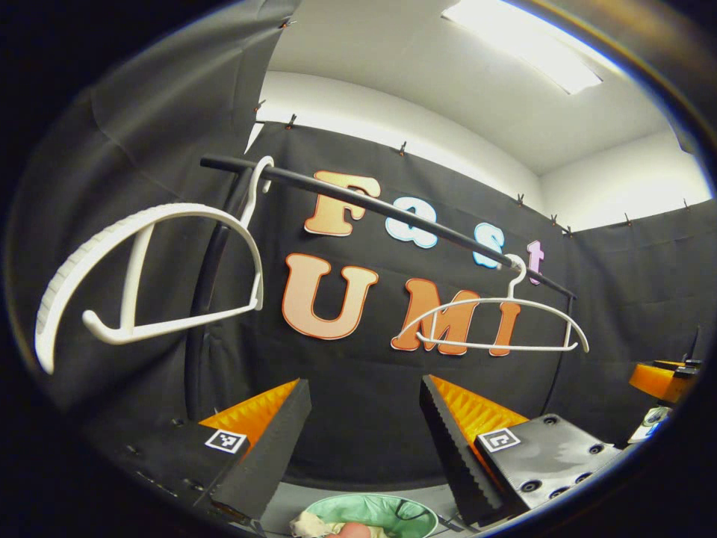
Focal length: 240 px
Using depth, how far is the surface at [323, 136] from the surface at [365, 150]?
approx. 22.5cm
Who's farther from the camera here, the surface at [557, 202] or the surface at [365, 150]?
the surface at [557, 202]
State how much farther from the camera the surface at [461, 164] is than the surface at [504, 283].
approx. 45.0cm
